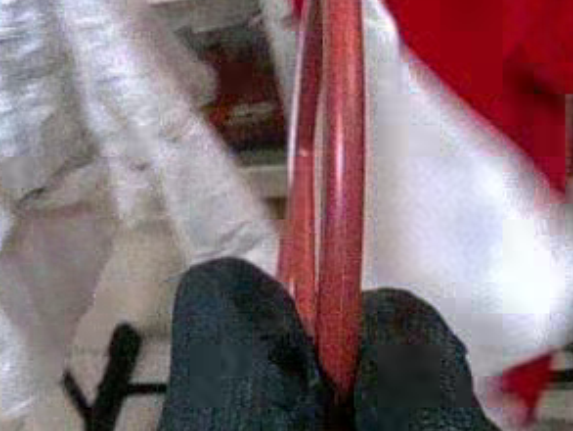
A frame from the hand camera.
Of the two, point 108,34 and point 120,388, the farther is point 120,388.
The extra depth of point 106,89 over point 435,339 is 459 millimetres.
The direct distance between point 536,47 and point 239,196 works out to 233 millimetres.
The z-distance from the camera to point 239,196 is 602 millimetres.
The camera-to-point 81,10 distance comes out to 516 millimetres.
